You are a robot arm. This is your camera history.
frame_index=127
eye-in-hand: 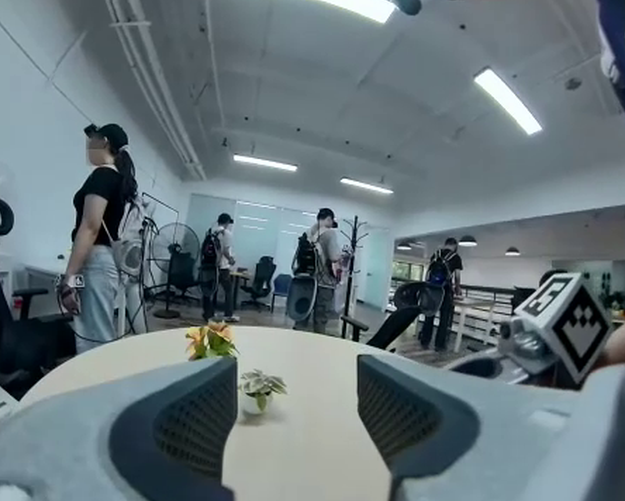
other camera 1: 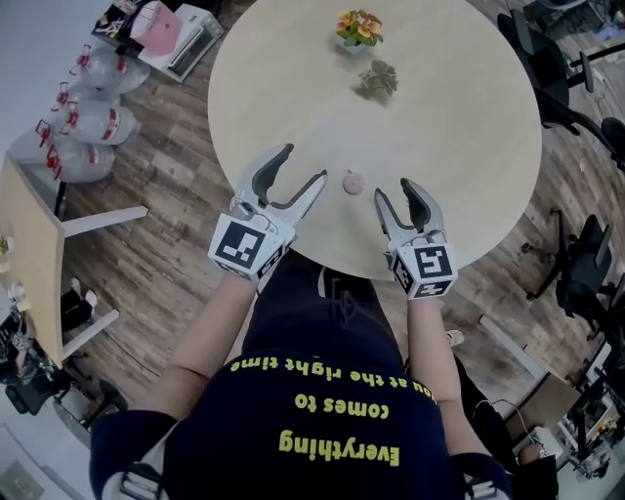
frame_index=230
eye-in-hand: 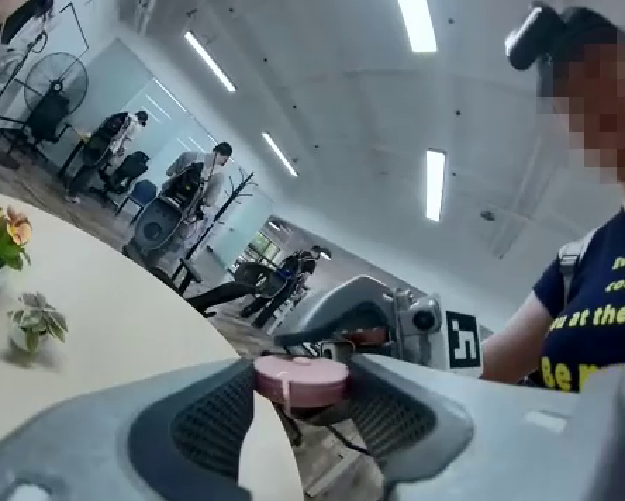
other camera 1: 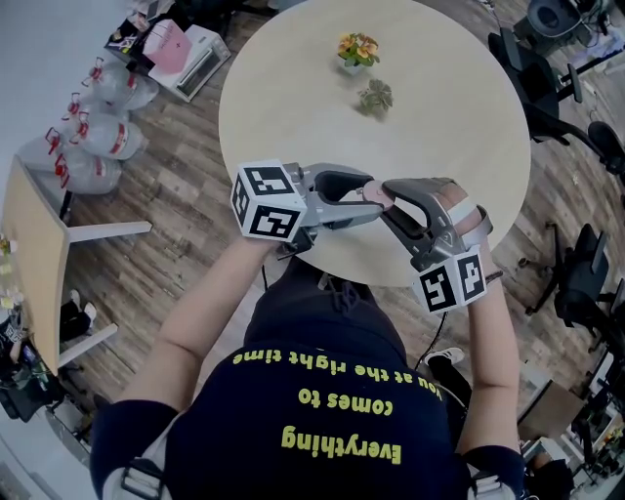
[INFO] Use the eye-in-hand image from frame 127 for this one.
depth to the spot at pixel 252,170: 4.8m
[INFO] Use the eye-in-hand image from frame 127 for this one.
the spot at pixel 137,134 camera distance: 2.2m
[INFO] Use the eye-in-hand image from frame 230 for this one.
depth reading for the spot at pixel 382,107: 2.8m
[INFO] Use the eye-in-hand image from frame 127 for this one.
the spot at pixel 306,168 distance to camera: 5.1m
